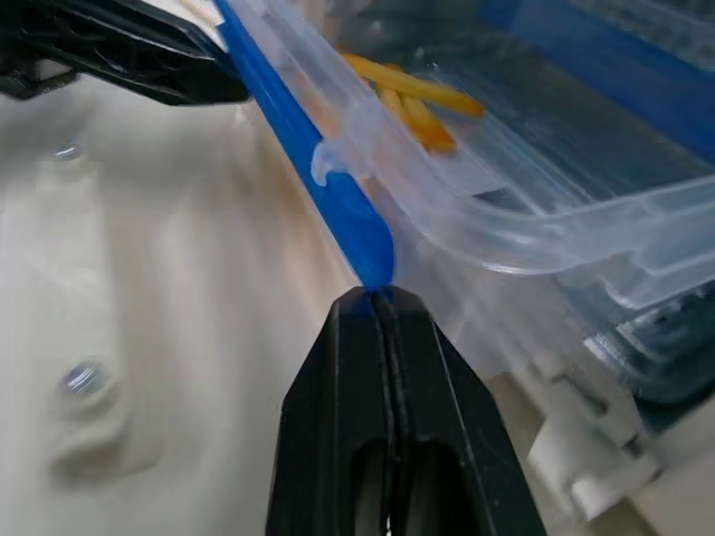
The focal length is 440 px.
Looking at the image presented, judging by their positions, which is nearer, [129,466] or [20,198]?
[129,466]

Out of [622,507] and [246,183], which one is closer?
[622,507]

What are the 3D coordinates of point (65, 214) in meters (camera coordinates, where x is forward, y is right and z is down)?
(0.186, -0.121, -0.021)

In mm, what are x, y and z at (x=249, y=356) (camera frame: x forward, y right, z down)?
(157, -36, 33)

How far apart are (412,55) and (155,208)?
0.544ft

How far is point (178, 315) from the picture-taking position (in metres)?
0.163

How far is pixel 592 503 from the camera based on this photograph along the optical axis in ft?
0.446

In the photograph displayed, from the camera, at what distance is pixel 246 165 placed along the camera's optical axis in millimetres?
240

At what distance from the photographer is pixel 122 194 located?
20.2cm

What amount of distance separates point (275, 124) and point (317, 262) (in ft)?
0.259

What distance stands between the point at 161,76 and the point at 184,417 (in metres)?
0.118

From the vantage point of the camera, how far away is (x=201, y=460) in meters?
0.129

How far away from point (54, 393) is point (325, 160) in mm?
108

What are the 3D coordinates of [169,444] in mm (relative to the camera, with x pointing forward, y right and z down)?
(129, -54, 53)

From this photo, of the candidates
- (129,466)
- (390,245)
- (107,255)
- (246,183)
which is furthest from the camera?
(246,183)

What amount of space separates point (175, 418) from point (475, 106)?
0.656 feet

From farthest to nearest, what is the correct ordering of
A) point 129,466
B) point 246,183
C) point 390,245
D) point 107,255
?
point 246,183
point 107,255
point 129,466
point 390,245

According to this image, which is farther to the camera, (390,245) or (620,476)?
(620,476)

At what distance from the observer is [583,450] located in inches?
5.52

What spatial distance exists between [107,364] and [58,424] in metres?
0.021

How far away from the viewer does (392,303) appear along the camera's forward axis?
79 mm

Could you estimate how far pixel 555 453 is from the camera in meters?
0.143

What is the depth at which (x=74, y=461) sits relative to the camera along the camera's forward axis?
0.401ft
